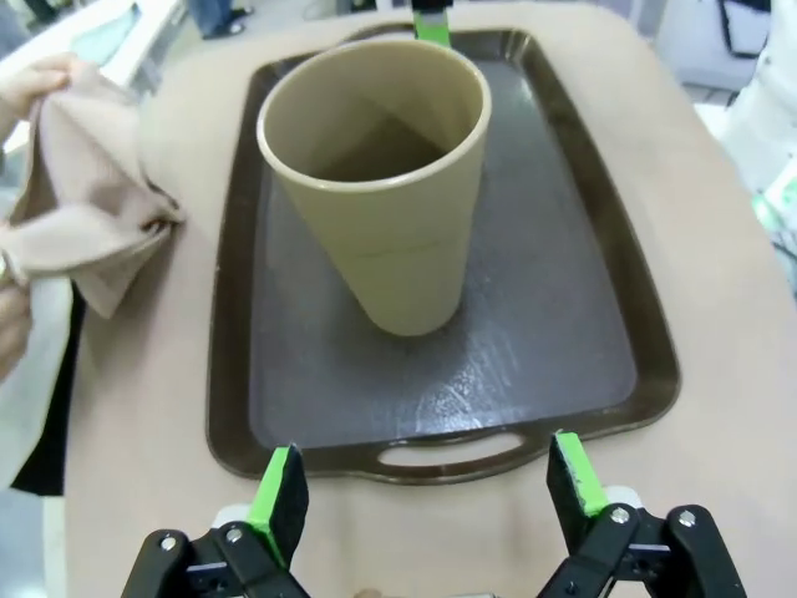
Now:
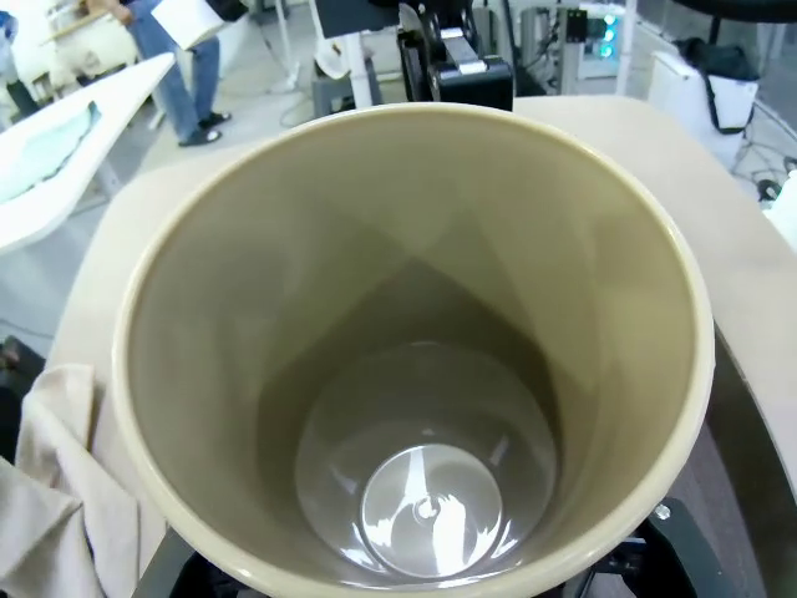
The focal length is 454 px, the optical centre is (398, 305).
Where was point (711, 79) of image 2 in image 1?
[727, 5]
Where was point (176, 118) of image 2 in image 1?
[199, 14]
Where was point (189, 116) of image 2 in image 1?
[213, 11]
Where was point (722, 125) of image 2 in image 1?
[736, 48]
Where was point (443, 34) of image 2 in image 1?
out of view
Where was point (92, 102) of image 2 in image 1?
[134, 4]
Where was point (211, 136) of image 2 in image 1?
[234, 29]
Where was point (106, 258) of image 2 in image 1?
[166, 117]
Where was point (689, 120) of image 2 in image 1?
[702, 39]
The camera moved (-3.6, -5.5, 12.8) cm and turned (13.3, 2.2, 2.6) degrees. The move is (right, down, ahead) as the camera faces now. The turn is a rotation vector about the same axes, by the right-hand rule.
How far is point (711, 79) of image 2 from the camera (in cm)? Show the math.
In image 1: (727, 5)
Lens distortion: too large to triangulate
Depth by eye ≈ 131.4 cm
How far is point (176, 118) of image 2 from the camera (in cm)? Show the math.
In image 1: (199, 14)
Lens distortion: too large to triangulate
Depth by eye ≈ 226.6 cm
